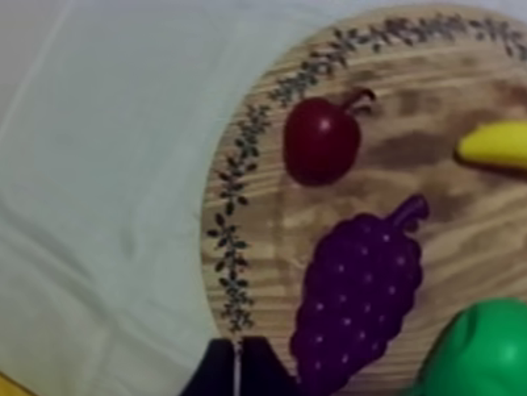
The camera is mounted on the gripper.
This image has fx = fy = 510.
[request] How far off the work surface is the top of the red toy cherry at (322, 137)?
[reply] About 4.8cm.
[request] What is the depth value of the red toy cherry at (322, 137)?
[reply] About 30.4cm.
